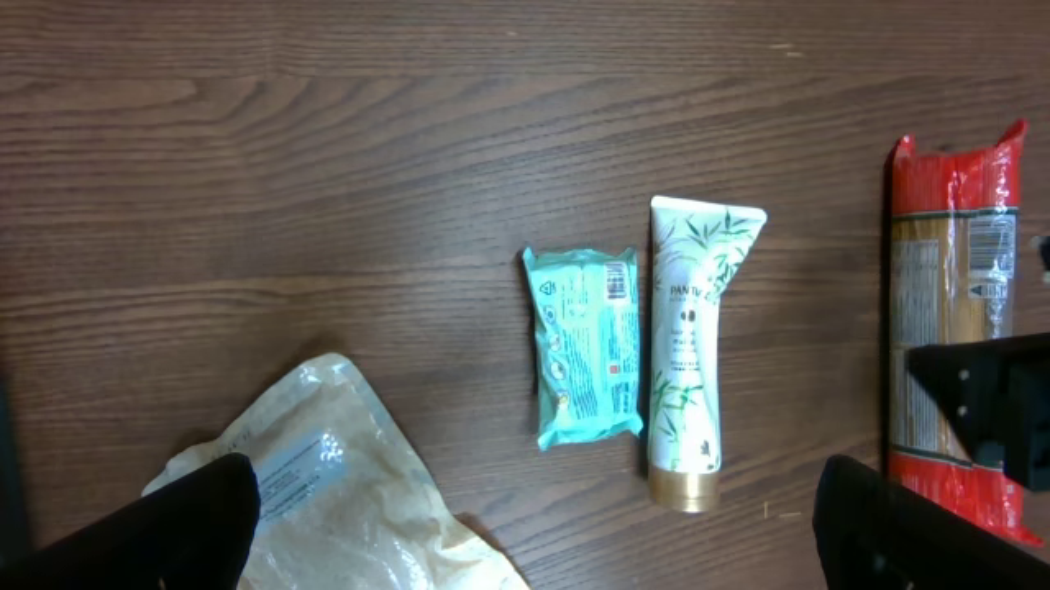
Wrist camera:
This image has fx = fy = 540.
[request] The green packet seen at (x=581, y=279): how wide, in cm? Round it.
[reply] 7 centimetres
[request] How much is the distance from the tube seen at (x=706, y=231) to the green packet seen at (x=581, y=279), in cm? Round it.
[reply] 9 centimetres
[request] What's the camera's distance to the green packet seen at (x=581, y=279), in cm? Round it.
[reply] 35 centimetres
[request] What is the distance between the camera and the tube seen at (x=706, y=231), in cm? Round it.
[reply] 36 centimetres
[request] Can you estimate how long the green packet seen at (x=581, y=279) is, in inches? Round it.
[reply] 5 inches
